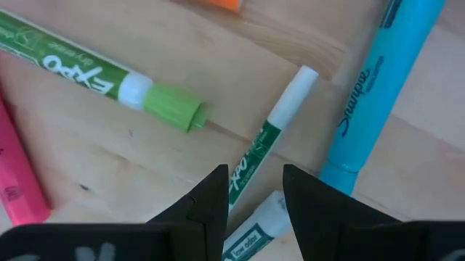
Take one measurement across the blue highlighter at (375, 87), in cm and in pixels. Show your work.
Real size ≈ 1.7 cm
Edge pixels: (357, 78), (396, 97)
Size in pixels = √((396 - 357)² + (97 - 78)²) = 43 px
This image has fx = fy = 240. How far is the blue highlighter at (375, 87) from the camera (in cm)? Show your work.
Depth = focal length × real size / size in pixels = 240 × 1.7 / 43 = 9.5 cm
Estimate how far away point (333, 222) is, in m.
0.063
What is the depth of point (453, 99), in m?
0.104
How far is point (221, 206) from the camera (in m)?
0.080
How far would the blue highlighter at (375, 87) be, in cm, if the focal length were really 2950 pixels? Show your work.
Depth = focal length × real size / size in pixels = 2950 × 1.7 / 43 = 116.6 cm
